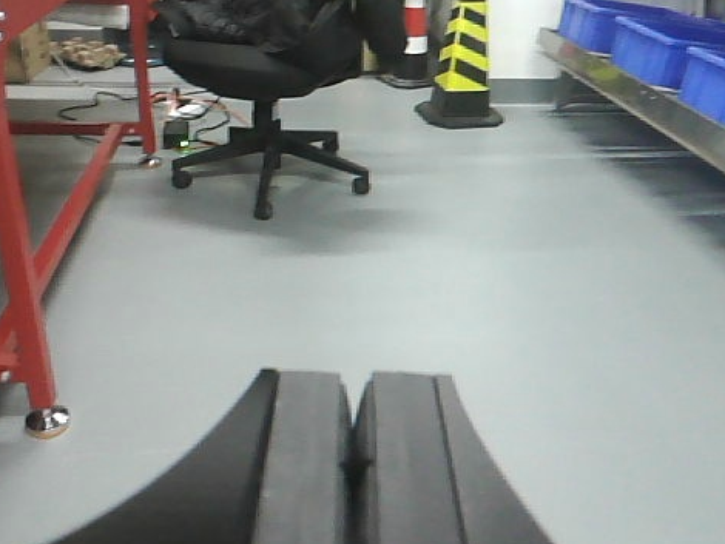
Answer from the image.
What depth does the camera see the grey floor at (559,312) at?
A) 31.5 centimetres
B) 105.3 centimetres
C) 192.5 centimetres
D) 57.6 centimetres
C) 192.5 centimetres
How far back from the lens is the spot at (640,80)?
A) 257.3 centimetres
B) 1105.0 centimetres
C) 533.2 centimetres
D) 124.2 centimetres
A) 257.3 centimetres
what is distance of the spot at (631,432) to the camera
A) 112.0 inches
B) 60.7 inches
B) 60.7 inches
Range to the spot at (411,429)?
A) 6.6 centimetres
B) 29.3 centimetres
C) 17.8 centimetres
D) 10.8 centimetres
D) 10.8 centimetres
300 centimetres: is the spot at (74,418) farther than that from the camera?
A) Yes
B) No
B) No
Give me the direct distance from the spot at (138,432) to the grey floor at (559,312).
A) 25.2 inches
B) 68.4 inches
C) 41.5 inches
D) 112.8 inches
C) 41.5 inches
